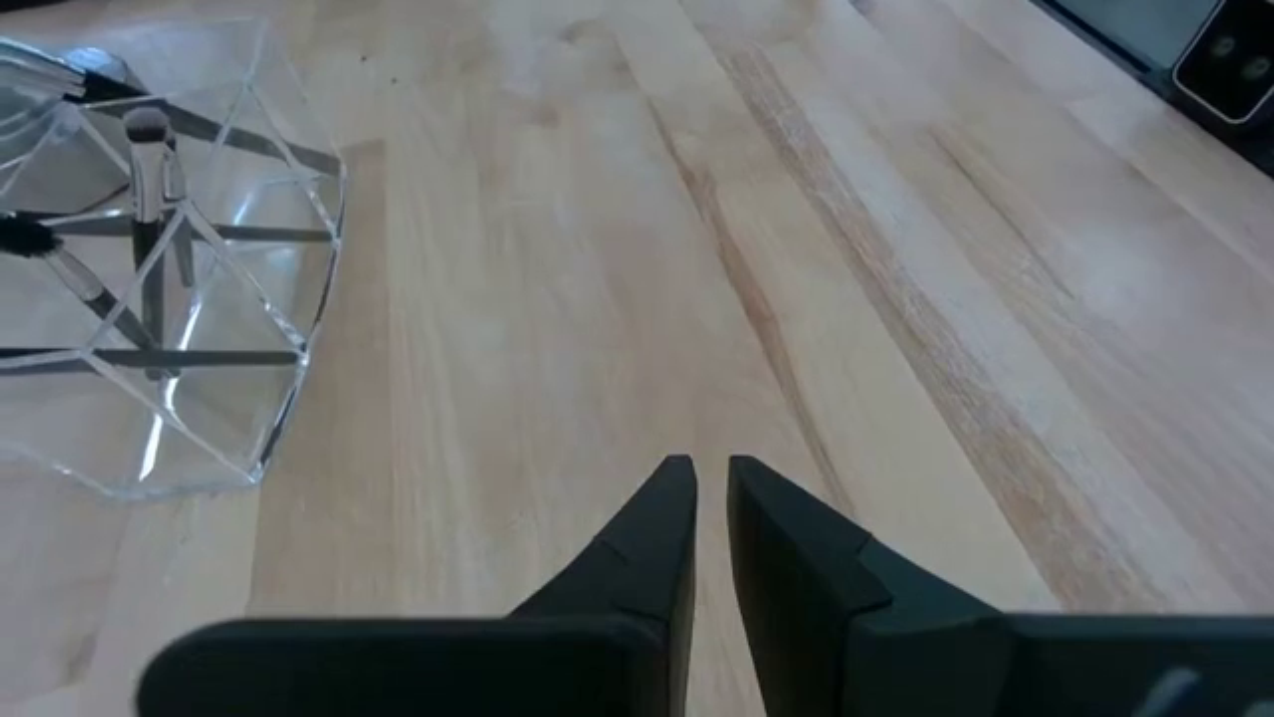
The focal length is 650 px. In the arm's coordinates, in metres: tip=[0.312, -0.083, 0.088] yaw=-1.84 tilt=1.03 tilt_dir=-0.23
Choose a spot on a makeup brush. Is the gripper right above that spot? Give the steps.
Makeup brush: at (46, 247)
Where the gripper would land: (704, 640)
Gap right in the image ≈ -0.133 m
Gap up in the image ≈ 0.048 m
Image right, in the arm's axes = (cos(yaw), sin(yaw)) = (cos(-1.84), sin(-1.84)) = (-0.266, -0.964)
Image up, in the arm's axes = (-sin(yaw), cos(yaw)) = (0.964, -0.266)
Move = gap right × image right + gap up × image up = -0.133 × (-0.266, -0.964) + 0.048 × (0.964, -0.266) = (0.082, 0.115) m
Goal = tip + move = (0.312, -0.083) + (0.082, 0.115) = (0.394, 0.032) m
Length of the move = √(0.082² + 0.115²) = 0.141 m
Lined up (within 0.02 m)? 0.141 ≥ 0.02, so no
